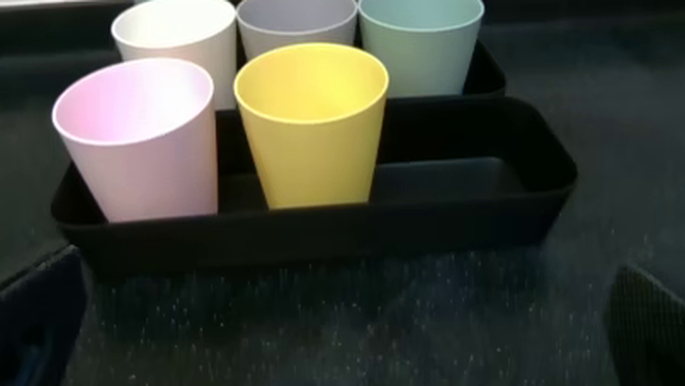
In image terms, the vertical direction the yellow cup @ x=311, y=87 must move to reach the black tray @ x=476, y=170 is down.
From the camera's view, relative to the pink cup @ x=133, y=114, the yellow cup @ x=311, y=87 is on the right.
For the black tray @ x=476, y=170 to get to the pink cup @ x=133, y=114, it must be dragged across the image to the left.
